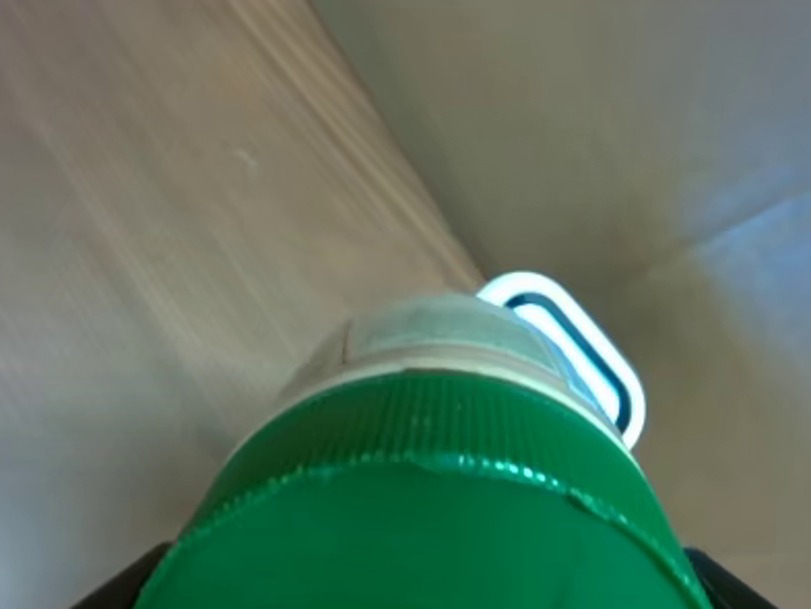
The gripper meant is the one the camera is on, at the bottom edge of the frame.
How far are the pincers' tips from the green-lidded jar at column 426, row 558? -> around 3.2 cm
